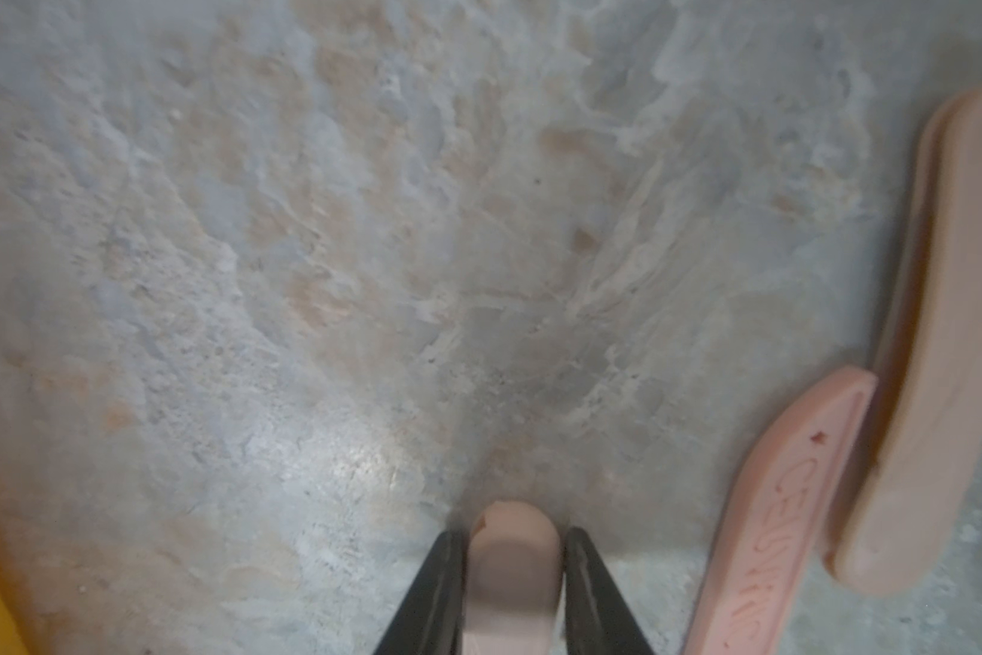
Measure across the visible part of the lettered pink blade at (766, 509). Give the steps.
Physical span ≈ 2.3 cm
Edge pixels: (730, 495), (816, 528)
Span in pixels = √((816 - 730)² + (528 - 495)²) = 92 px
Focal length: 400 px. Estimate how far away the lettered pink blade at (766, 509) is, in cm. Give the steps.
Depth = focal length × physical span / span in pixels = 400 × 2.3 / 92 = 10.0 cm
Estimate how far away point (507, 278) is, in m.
0.08
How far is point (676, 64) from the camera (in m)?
0.07
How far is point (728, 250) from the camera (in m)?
0.08
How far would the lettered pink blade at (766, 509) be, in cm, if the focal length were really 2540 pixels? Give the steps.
Depth = focal length × physical span / span in pixels = 2540 × 2.3 / 92 = 63.5 cm
